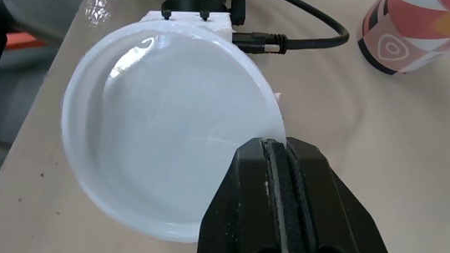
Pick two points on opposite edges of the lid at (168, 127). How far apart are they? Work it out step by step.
Real size ≈ 7.0 cm
Edge pixels: (79, 182), (260, 72)
Size in pixels = √((260 − 79)² + (182 − 72)²) = 212 px
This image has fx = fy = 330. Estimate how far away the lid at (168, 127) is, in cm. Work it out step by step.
Distance = focal length × real size / size in pixels = 330 × 7.0 / 212 = 10.9 cm
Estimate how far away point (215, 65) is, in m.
0.11
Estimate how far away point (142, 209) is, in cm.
11.2
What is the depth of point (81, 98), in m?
0.11
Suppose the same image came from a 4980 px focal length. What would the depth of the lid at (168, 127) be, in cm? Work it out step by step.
Distance = focal length × real size / size in pixels = 4980 × 7.0 / 212 = 164.4 cm
